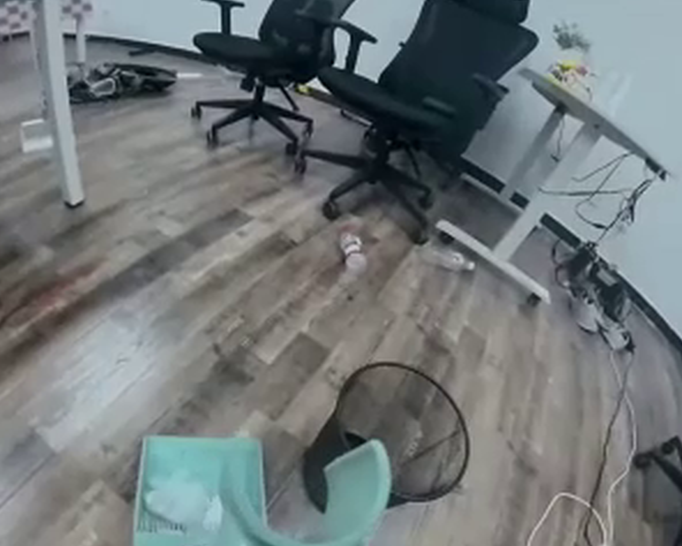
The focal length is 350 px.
> Give the pixel coordinates of the trash can.
column 411, row 431
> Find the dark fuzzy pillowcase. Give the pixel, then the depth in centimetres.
I'd need a view that shows the dark fuzzy pillowcase, and this one doesn't.
> which of the point at column 178, row 296 and the point at column 270, row 77 does the camera see from farther away
Use a full sentence.
In this photo, of the point at column 178, row 296 and the point at column 270, row 77, the more distant one is the point at column 270, row 77.
